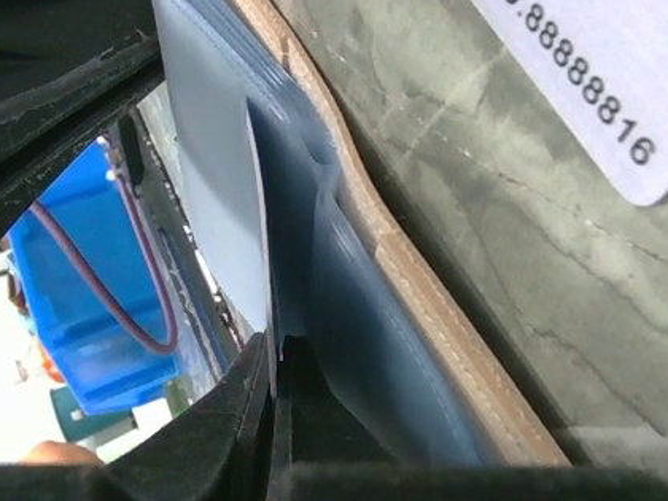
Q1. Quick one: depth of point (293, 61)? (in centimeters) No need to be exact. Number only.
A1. 12

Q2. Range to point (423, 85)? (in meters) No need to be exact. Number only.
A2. 0.09

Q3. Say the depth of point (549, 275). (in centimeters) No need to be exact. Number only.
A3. 7

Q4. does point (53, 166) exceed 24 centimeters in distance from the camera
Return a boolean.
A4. false

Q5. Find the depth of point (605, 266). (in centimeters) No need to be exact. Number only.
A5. 7

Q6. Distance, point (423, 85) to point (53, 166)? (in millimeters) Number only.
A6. 115

